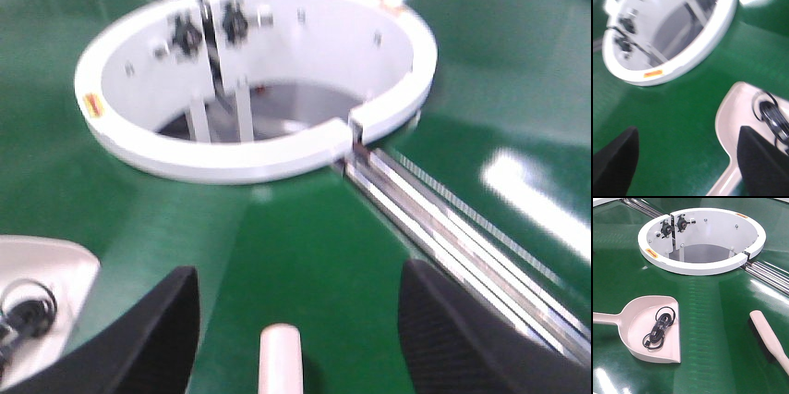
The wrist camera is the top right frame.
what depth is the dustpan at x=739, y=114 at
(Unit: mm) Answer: ~468 mm
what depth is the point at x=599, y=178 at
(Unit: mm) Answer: ~72 mm
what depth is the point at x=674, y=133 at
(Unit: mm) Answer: ~540 mm
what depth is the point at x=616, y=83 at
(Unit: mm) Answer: ~763 mm
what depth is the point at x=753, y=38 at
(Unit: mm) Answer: ~538 mm
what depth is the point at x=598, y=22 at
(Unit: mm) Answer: ~1084 mm
